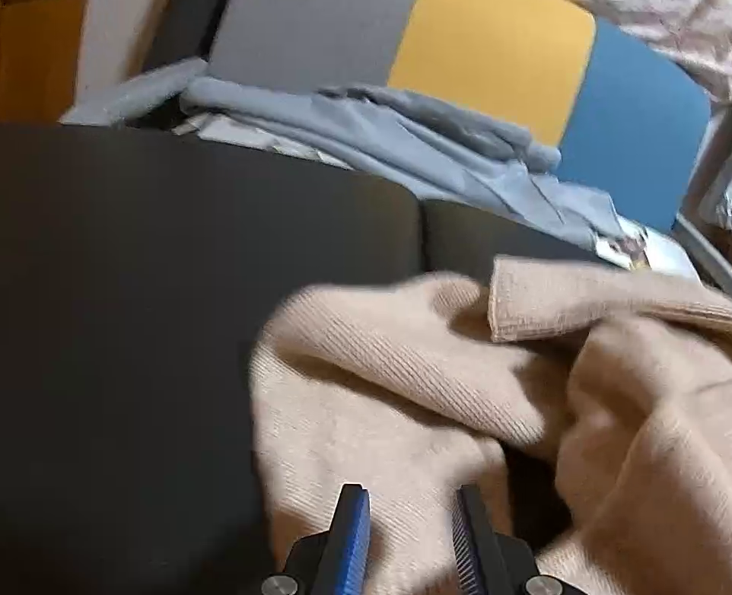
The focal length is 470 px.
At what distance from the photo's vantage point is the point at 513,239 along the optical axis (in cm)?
43.0

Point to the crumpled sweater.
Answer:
[649,421]

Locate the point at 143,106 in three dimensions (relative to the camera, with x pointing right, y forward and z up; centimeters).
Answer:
(-35.2, 63.9, 31.1)

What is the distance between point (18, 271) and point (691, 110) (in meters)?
1.27

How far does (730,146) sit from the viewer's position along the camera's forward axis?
1.05m

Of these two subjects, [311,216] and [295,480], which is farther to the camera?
[311,216]

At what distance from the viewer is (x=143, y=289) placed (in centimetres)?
24.3

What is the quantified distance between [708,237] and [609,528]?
59.24 inches

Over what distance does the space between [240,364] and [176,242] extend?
11.6 cm

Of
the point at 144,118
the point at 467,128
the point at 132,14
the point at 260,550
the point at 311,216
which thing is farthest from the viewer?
the point at 132,14

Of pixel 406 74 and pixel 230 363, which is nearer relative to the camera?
pixel 230 363

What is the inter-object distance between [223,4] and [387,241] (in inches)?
33.60

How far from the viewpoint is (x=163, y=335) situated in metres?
0.22

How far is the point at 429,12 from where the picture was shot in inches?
32.26

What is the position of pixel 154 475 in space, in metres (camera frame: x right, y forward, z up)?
(-0.083, 0.158, -0.065)

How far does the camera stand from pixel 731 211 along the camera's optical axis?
3.555 feet

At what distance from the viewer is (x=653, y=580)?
0.11 meters

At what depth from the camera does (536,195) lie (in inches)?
30.93
